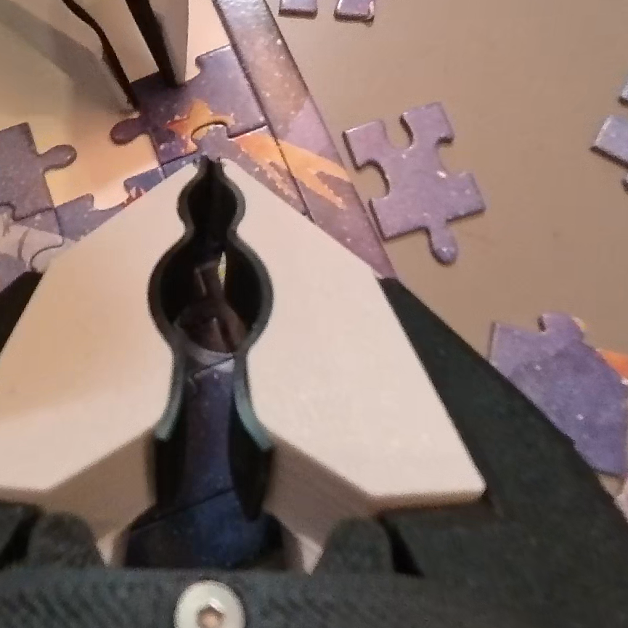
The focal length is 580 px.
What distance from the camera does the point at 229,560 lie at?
14.3 centimetres

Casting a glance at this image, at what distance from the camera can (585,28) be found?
0.17 m

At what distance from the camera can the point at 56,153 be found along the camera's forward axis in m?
0.15

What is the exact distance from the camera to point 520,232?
0.520 feet

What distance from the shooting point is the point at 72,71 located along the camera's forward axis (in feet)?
0.49

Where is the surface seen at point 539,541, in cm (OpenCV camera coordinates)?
(2.2, 2.2, 6.9)

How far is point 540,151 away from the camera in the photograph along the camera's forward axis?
161mm

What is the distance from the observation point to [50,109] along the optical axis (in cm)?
14.9

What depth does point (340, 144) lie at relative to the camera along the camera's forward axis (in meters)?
0.16

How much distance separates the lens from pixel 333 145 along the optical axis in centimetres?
15.5
